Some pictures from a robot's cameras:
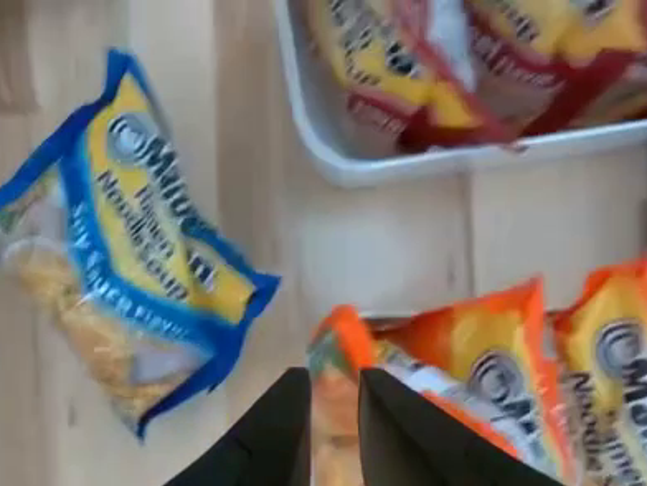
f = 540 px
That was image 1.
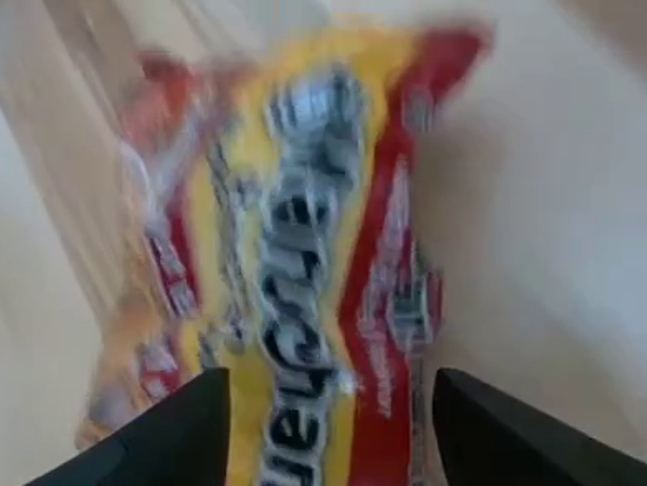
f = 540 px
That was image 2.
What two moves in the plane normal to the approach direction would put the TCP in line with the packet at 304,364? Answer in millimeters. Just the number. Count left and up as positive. +6, +3
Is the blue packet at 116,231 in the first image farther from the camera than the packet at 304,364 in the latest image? yep
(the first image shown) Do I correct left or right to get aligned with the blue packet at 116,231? left
